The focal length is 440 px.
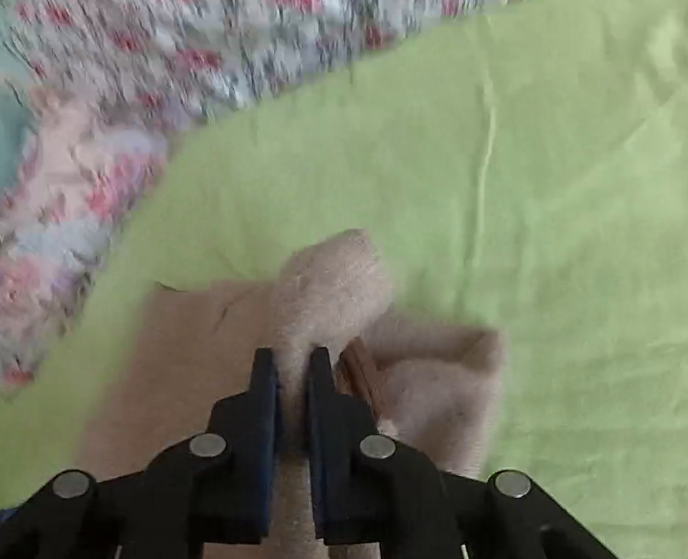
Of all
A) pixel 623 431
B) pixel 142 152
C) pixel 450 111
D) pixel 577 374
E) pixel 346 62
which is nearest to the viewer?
pixel 623 431

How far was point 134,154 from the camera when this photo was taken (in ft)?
1.622

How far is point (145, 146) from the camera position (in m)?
0.504

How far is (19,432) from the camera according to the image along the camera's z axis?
381 millimetres

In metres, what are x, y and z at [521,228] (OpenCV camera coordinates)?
(0.086, -0.023, 0.201)

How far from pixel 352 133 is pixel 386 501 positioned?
0.271 metres

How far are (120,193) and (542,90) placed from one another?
46.9 centimetres

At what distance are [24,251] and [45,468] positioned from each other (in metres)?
0.273

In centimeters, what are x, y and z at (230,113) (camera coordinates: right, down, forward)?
(-11.9, -17.8, 43.7)

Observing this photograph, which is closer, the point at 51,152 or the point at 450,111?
the point at 450,111

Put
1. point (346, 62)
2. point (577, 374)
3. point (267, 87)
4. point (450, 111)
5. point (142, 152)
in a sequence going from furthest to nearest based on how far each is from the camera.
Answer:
point (142, 152) → point (267, 87) → point (346, 62) → point (450, 111) → point (577, 374)

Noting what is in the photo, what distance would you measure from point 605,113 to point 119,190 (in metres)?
0.506

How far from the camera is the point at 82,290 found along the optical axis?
0.465 m

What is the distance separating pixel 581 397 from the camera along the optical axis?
0.150 meters

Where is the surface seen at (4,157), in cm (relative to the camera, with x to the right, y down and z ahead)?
(-48.4, -17.0, 47.9)

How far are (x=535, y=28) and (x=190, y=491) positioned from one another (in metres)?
0.313

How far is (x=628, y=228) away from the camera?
17.2cm

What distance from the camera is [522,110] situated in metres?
0.226

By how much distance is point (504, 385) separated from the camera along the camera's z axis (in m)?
0.170

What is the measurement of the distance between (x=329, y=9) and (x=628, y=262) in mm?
307

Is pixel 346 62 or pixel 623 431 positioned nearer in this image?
pixel 623 431

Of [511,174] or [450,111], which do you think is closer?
[511,174]

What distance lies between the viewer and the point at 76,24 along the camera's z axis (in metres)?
0.387
